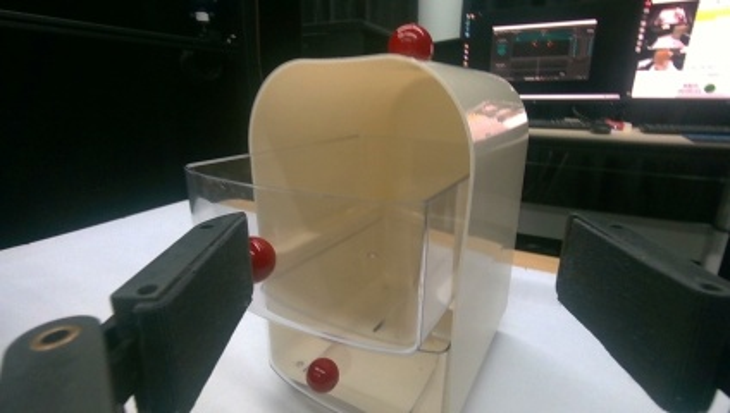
(1) Give an estimate of the distance between point (538, 271) and point (426, 157). I need it in inches.
Solution: 9.6
(2) How far off is point (353, 169) from whoever took this picture? I need it in inches.
Solution: 11.9
(3) Measure how far point (513, 24) and point (197, 350) are from each other. I need it in inches.
Solution: 68.3
(4) Ranking point (197, 350) and point (426, 157) by distance from the camera, which comes out farther?
Solution: point (426, 157)
(5) Give me the direct distance from point (353, 169) to point (204, 370). I need it in inches.
Solution: 9.6
